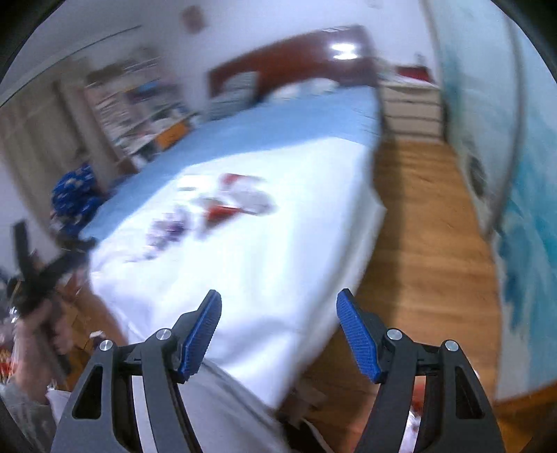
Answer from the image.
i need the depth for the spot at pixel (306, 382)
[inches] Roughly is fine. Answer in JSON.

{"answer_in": 22}

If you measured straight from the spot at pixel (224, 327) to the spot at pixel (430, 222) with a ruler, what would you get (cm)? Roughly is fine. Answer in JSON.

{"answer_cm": 102}

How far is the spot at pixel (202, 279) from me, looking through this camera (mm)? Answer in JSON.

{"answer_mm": 300}

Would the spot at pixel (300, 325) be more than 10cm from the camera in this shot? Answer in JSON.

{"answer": true}

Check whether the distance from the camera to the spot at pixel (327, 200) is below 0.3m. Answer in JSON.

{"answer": false}

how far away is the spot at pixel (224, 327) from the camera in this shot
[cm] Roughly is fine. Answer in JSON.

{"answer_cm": 23}

